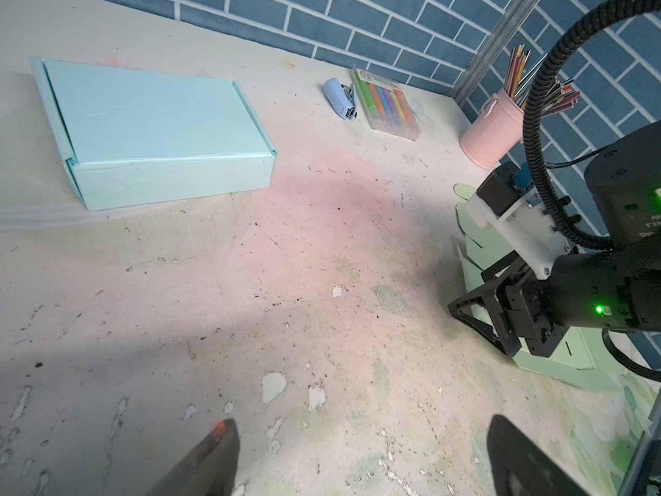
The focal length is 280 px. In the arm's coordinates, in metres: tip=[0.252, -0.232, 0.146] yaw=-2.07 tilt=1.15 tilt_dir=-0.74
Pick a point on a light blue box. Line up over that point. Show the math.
Light blue box: at (158, 136)
Going straight down, the gripper lands at: (262, 460)
Error right in the picture ≈ -0.130 m
Error up in the picture ≈ 0.203 m
Picture right, in the arm's axes = (cos(yaw), sin(yaw)) = (cos(-2.07), sin(-2.07)) = (-0.479, -0.878)
Picture up, in the arm's axes = (-sin(yaw), cos(yaw)) = (0.878, -0.479)
Move = error right × picture right + error up × picture up = -0.130 × (-0.479, -0.878) + 0.203 × (0.878, -0.479) = (0.241, 0.017) m
Target = tip + move = (0.252, -0.232) + (0.241, 0.017) = (0.493, -0.215) m
Length of the move = √(0.241² + 0.017²) = 0.242 m
Lined up already (within 0.02 m)? 0.242 ≥ 0.02, so no
